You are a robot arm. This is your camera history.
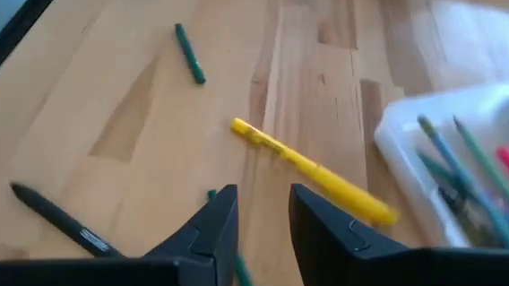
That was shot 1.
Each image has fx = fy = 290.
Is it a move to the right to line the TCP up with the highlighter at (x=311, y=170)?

yep

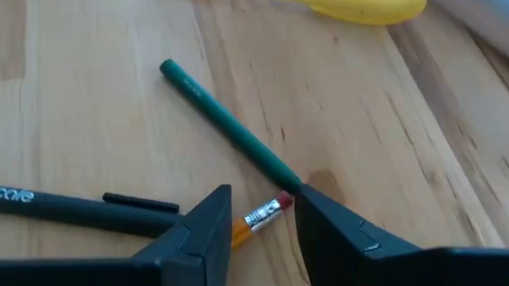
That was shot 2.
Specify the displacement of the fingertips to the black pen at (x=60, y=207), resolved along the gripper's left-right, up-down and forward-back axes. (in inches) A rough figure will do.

The black pen at (x=60, y=207) is 3 in to the left, 0 in down and 0 in back.

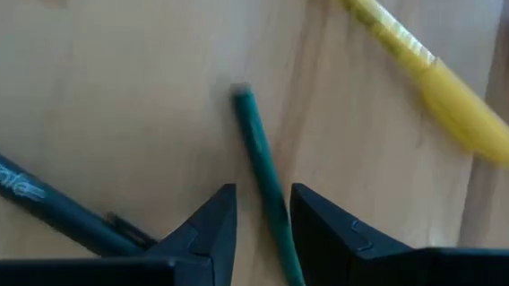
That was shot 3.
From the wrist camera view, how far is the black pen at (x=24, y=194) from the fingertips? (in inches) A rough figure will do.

approx 3 in

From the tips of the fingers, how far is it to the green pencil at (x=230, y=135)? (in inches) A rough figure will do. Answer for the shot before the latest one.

The green pencil at (x=230, y=135) is 1 in away.

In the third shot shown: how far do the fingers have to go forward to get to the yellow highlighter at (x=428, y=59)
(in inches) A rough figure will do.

1 in along the approach axis.

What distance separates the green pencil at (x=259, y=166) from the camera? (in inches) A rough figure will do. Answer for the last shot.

Roughly 4 in from the viewpoint.

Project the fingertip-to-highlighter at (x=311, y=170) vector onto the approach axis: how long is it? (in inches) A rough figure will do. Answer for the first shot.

That'd be 4 in.

